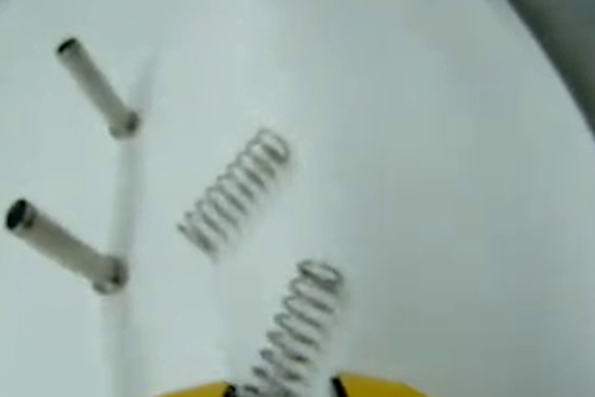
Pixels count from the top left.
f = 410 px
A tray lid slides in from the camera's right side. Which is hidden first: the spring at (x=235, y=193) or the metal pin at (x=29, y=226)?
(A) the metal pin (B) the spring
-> (B)
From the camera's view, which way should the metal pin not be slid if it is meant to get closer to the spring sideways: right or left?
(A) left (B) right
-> (A)
